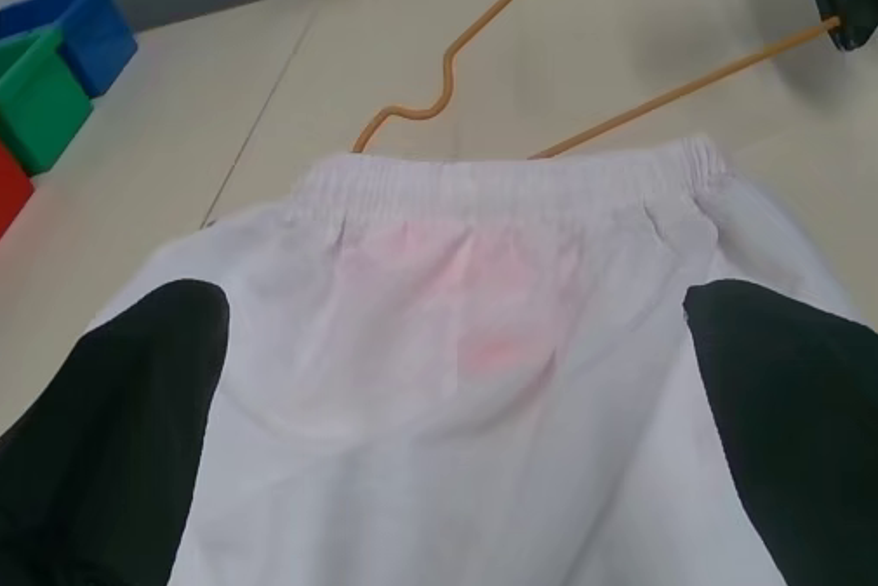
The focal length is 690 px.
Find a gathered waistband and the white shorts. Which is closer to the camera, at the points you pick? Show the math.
Gathered waistband: pixel (350, 186), depth: about 35.6 cm
White shorts: pixel (465, 465), depth: about 23.7 cm
Depths: 23.7 < 35.6
Answer: white shorts
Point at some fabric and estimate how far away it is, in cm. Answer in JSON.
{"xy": [840, 444], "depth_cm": 7.0}
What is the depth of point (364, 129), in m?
0.439
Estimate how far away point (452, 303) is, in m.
0.288
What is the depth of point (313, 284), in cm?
32.2
